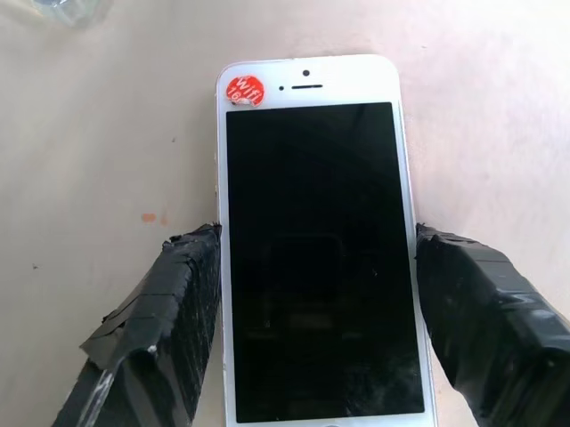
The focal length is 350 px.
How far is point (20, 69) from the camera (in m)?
0.117
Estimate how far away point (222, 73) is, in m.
0.107
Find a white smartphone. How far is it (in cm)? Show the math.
Location: (325, 337)
Edge pixels: (222, 248), (415, 240)
Span in the image = √((415 - 222)² + (248 - 240)²) = 193 px
True span ≈ 5.3 cm
Distance from the camera = focal length · true span / span in the image = 350 · 5.3 / 193 = 9.6 cm
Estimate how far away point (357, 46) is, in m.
0.120
